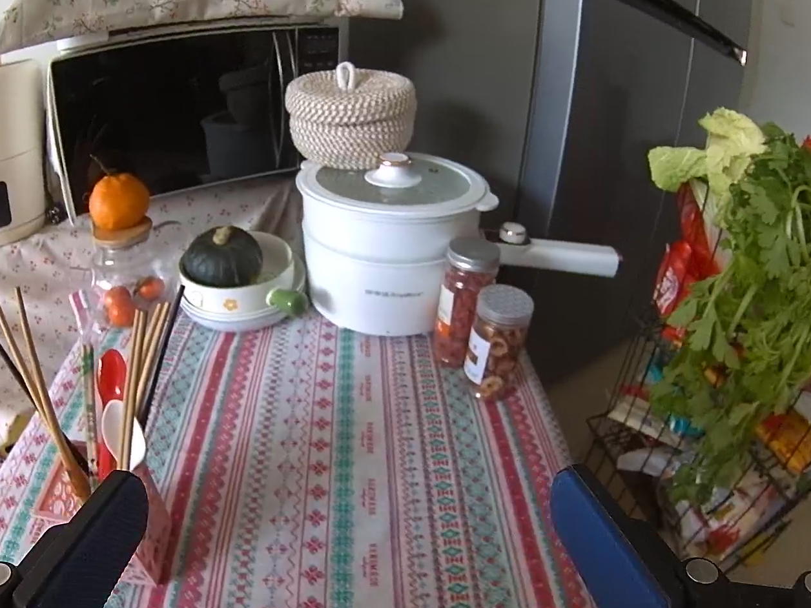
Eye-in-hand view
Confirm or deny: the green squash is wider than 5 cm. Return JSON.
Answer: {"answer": true}
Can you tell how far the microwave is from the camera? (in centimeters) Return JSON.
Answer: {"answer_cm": 61.5}
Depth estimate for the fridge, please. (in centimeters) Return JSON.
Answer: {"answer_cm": 51.3}
